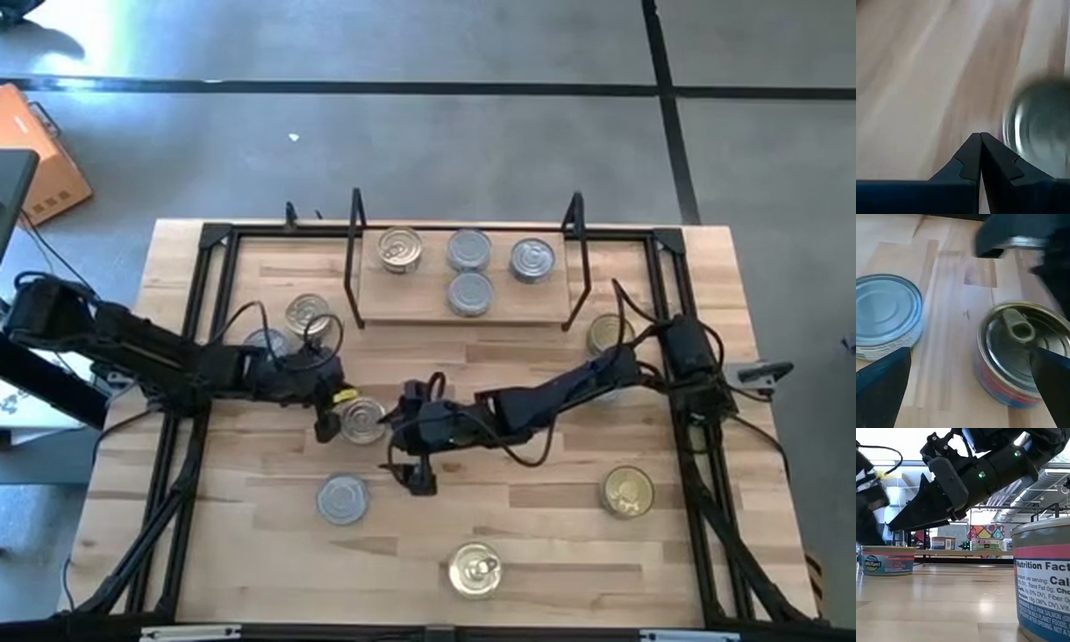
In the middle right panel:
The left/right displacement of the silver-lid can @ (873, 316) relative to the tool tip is 0.081 meters to the left.
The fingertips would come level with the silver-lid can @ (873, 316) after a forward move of 0.063 meters.
